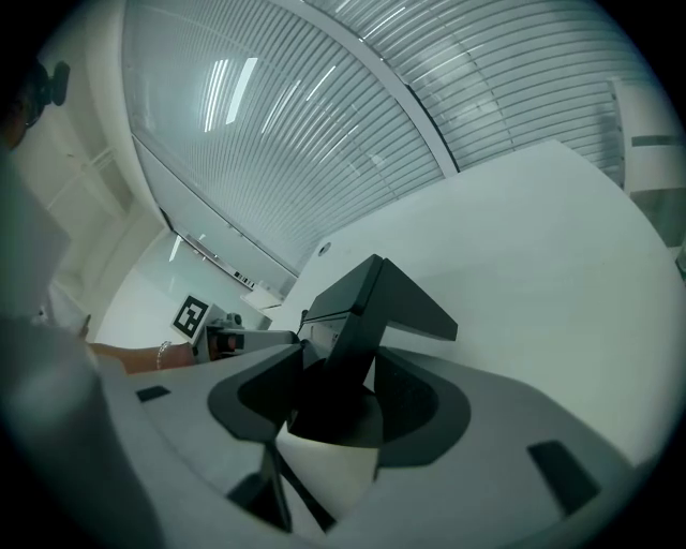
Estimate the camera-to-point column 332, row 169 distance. 45.1 cm
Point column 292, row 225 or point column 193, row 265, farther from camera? Point column 193, row 265
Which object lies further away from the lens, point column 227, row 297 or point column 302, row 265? Point column 227, row 297
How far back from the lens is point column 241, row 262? 141.9 cm
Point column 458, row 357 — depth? 13.4 cm
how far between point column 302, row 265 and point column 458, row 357 95.6 cm
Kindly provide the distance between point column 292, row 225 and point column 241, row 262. 101.8 cm
